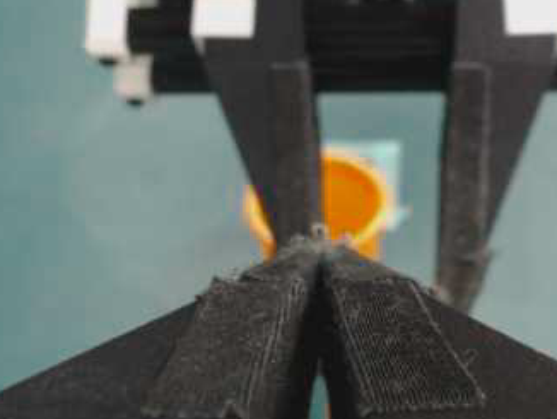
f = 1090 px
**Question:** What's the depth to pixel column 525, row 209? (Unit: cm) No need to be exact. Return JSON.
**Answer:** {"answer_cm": 51}

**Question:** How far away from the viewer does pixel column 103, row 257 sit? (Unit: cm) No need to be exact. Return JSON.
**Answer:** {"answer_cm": 50}

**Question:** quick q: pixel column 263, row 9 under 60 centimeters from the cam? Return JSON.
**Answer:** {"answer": true}

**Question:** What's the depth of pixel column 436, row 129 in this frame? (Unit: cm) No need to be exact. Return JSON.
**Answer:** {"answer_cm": 56}

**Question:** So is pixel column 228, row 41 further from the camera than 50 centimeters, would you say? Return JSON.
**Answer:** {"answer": false}

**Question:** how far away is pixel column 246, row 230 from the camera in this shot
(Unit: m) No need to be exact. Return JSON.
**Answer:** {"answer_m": 0.51}

